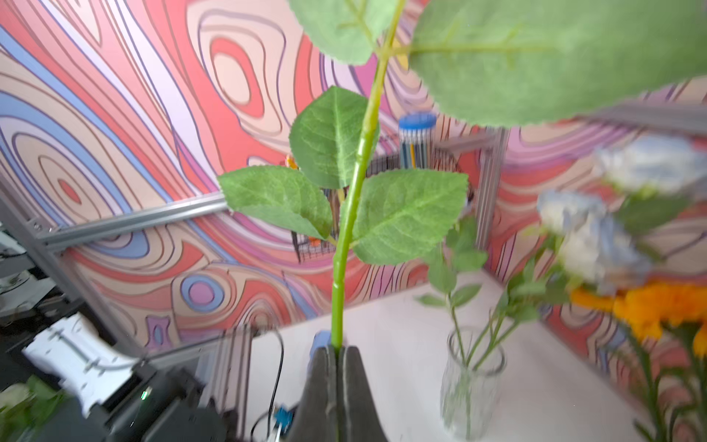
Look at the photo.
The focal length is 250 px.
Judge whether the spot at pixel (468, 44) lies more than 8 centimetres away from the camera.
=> no
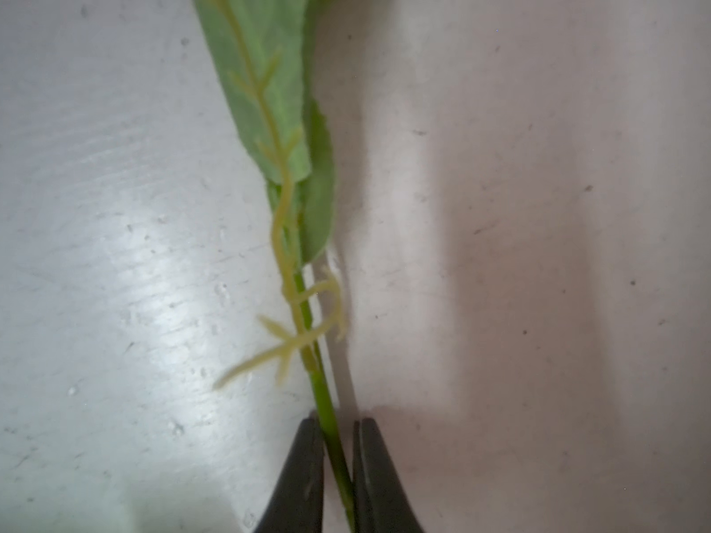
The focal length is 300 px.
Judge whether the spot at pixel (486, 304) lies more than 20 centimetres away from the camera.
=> no
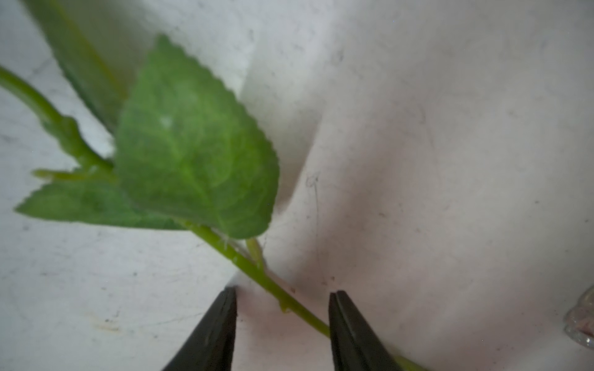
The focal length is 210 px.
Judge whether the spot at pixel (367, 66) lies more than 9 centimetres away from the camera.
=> no
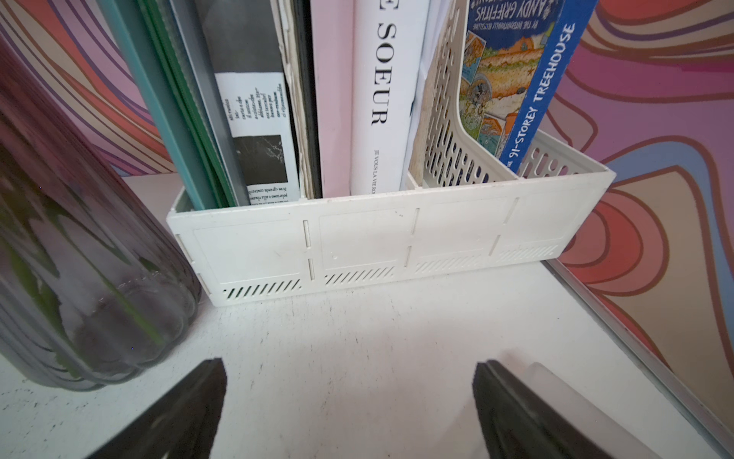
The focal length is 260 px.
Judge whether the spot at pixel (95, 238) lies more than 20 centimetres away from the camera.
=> no
